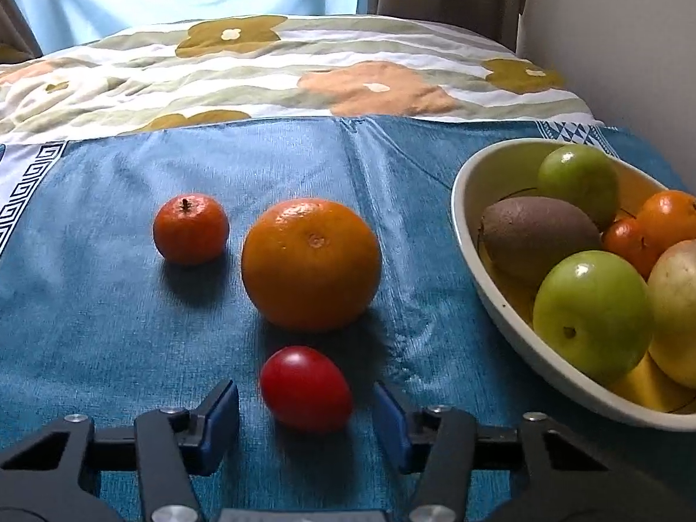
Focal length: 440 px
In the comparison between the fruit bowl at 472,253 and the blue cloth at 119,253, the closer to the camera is the fruit bowl.
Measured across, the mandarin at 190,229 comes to 0.038m.
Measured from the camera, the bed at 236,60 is 0.864m away.
